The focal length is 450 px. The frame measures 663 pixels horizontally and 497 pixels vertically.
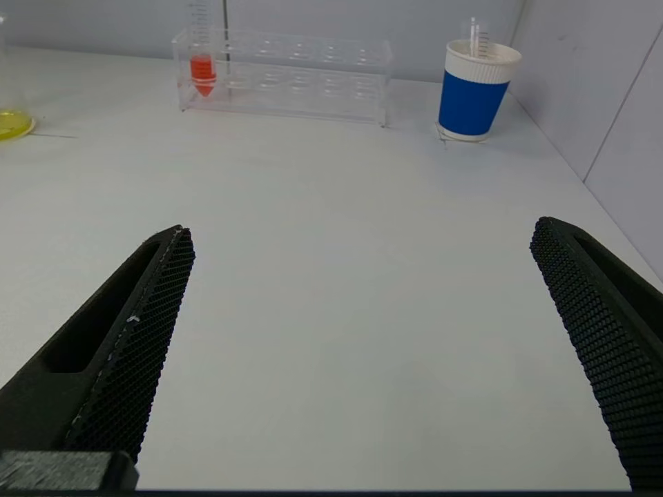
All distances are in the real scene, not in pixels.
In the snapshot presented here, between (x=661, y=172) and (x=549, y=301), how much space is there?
14.7 cm

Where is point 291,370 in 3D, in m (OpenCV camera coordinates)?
(-0.023, 0.068, 0.252)

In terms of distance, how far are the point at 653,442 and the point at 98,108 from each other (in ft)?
1.85

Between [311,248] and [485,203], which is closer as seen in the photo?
[311,248]

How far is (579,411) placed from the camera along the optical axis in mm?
246

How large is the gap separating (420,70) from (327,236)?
428 mm

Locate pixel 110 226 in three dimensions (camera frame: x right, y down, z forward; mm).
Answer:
(-168, -16, 339)

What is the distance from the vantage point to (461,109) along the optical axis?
0.48 m

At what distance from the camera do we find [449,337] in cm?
28.1

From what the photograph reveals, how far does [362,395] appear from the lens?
9.55 inches

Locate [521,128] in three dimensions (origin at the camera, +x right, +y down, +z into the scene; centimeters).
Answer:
(23.3, -14.8, 55.4)

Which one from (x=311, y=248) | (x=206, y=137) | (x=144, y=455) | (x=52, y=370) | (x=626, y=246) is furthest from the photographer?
(x=206, y=137)

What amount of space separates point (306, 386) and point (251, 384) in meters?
0.03

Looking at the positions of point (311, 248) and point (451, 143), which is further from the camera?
point (451, 143)

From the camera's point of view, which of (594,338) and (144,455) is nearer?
(594,338)

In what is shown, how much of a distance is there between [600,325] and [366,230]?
0.893ft

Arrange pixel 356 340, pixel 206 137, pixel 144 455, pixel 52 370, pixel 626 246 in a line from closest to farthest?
pixel 52 370
pixel 144 455
pixel 356 340
pixel 626 246
pixel 206 137

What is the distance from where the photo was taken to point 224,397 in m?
0.23

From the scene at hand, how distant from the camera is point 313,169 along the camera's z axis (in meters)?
0.43

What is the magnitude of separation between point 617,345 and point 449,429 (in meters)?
0.16

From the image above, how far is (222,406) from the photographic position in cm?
23.0

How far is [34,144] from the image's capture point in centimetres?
42.7

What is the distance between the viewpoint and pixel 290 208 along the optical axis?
1.234 feet
